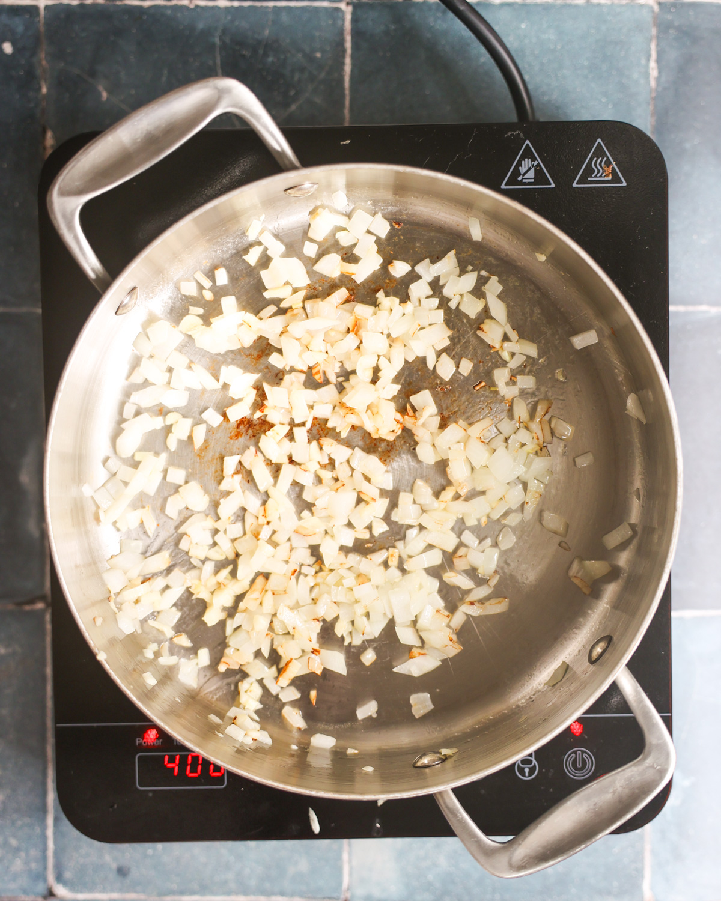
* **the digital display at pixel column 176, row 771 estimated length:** 4.5 centimetres.
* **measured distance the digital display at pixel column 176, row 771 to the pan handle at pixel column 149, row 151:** 28.8 centimetres.
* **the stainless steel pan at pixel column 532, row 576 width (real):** 31.1 centimetres.
